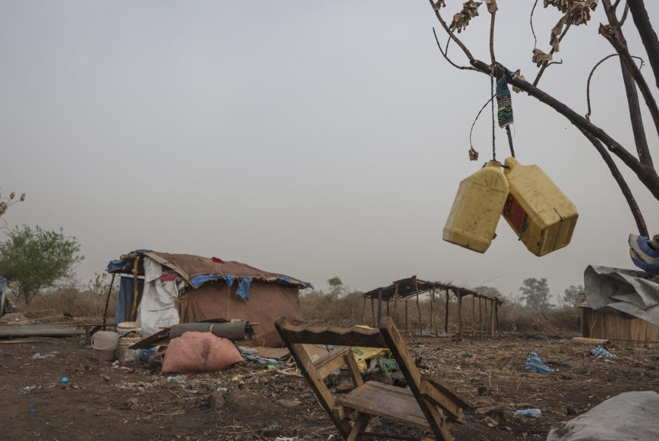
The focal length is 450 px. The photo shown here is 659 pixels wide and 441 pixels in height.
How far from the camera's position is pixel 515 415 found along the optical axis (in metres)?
4.62

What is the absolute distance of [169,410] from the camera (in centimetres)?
531

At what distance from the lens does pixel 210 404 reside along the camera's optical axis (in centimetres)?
527

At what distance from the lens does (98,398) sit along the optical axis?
590 centimetres

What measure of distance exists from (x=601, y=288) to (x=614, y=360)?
357 inches

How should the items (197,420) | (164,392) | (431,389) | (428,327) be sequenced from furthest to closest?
(428,327) > (164,392) > (197,420) > (431,389)

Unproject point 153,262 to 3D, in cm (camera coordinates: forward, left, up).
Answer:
(1192, 466, -111)

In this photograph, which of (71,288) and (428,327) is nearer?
(428,327)

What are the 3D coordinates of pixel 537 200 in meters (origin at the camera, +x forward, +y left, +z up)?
(1.88, -0.89, 0.09)

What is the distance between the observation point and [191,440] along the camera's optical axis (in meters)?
4.14

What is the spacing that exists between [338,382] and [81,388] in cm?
369

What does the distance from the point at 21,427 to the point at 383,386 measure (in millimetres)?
3863

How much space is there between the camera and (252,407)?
5.20m

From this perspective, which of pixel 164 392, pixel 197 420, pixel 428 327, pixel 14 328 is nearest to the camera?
pixel 197 420

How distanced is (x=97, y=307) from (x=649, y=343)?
23154 millimetres

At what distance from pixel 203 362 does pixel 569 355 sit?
28.6 feet

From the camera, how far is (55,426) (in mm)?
4584

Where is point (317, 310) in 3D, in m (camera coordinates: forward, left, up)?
(22.96, 0.60, -4.63)

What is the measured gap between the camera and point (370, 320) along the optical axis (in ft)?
66.2

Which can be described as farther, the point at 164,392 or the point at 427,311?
the point at 427,311

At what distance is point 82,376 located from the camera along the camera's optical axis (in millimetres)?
7383

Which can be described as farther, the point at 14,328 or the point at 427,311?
the point at 427,311

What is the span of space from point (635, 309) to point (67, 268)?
29386 millimetres
